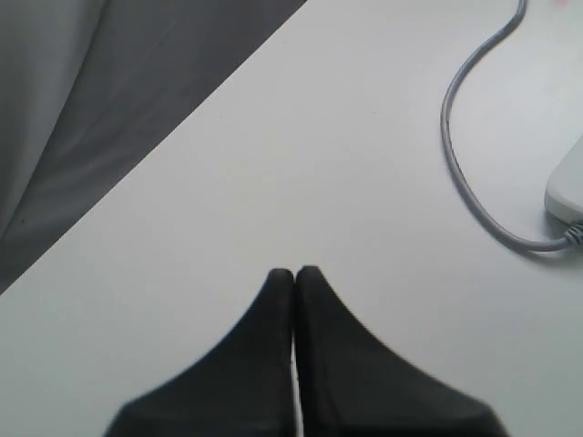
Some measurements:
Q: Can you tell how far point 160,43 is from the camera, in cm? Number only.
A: 105.1
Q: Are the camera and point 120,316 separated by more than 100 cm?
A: No
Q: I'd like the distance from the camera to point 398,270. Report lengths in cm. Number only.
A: 36.4
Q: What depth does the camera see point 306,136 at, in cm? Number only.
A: 49.2
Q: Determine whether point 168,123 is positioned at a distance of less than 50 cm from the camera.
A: No
